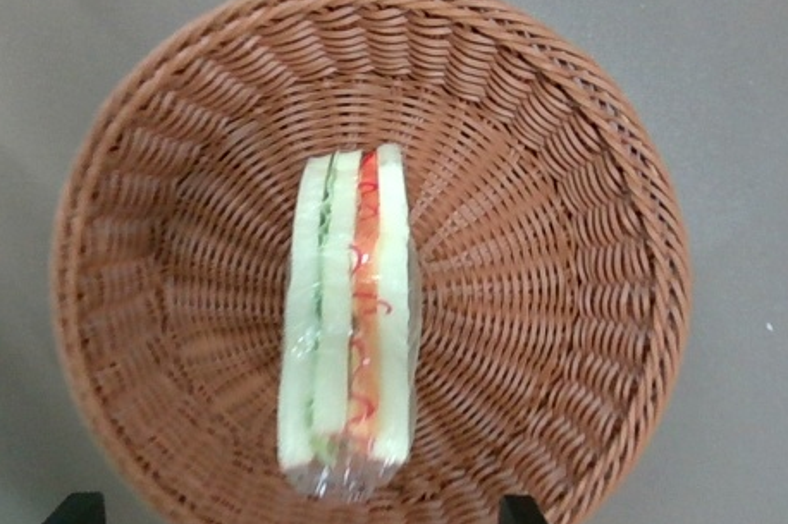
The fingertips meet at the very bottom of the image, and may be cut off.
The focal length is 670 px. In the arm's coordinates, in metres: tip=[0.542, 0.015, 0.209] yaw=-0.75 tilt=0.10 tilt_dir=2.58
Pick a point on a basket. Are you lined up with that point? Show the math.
Basket: pixel (546, 220)
Spot straight below the gripper: (345, 391)
Offset right in the image ≈ 0.089 m
Offset up in the image ≈ 0.054 m
Image right, in the arm's axes = (cos(yaw), sin(yaw)) = (cos(-0.75), sin(-0.75)) = (0.732, -0.682)
Image up, in the arm's axes = (-sin(yaw), cos(yaw)) = (0.682, 0.732)
Move = offset right × image right + offset up × image up = 0.089 × (0.732, -0.682) + 0.054 × (0.682, 0.732) = (0.102, -0.021) m
Target = tip + move = (0.542, 0.015) + (0.102, -0.021) = (0.644, -0.006) m
Distance to move = √(0.102² + (-0.021)²) = 0.104 m
Lined up (within 0.02 m)? 0.104 ≥ 0.02, so no
